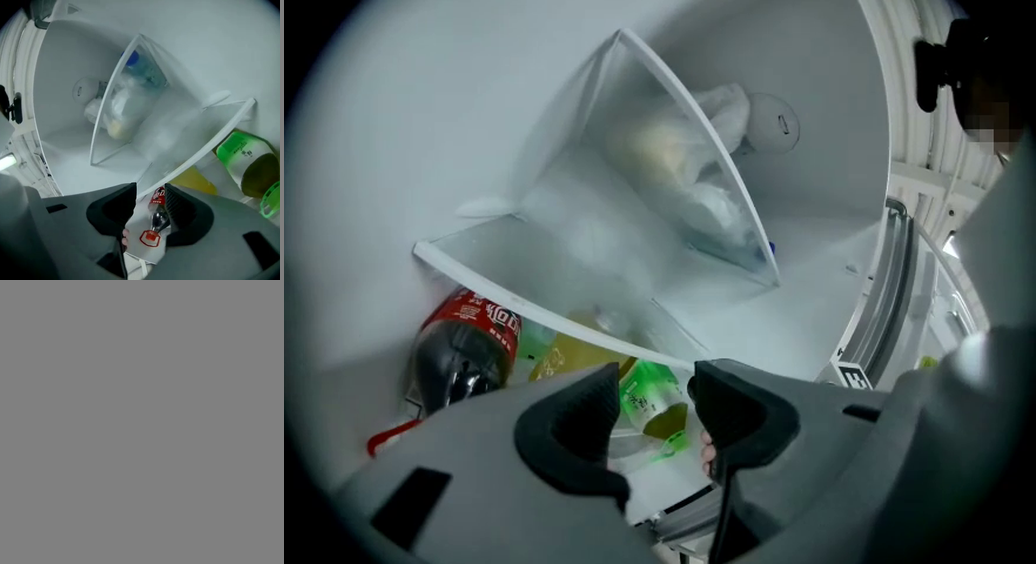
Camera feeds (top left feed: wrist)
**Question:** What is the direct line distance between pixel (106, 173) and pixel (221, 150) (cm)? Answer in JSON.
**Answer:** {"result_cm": 38.5}

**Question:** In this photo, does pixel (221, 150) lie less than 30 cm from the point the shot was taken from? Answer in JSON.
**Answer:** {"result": true}

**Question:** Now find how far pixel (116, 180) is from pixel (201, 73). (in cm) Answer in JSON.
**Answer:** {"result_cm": 40.7}

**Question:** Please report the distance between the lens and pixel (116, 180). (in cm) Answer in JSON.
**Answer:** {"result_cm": 31.2}

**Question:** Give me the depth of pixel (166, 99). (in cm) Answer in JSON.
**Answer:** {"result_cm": 35.1}

